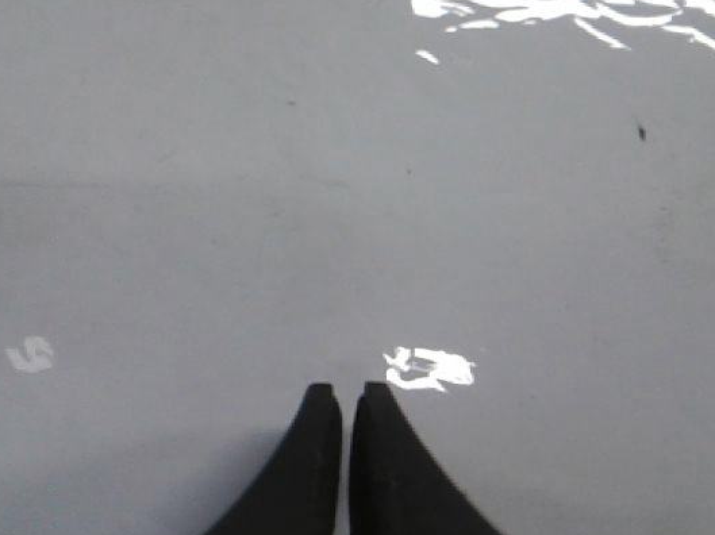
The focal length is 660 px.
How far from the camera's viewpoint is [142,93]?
0.466ft

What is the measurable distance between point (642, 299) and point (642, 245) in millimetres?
11

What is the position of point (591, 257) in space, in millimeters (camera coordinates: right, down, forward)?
(50, -2, 143)

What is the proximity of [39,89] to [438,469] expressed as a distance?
0.378ft

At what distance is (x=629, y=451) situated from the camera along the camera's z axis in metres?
0.141

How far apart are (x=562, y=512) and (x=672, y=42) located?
104mm

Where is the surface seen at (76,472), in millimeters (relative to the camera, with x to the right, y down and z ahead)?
(-57, 41, 137)

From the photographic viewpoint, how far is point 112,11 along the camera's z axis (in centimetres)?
14.2

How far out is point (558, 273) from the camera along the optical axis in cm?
14.3

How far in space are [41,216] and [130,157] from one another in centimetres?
2.2

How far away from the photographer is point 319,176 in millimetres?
142

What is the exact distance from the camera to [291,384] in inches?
5.54

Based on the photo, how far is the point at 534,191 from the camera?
14.3 centimetres

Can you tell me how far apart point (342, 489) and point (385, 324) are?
0.048m

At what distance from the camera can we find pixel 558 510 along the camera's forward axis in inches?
5.54

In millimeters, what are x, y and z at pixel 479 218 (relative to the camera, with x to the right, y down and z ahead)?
(26, -11, 143)

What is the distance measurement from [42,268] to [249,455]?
0.192ft

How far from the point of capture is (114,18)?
142 mm
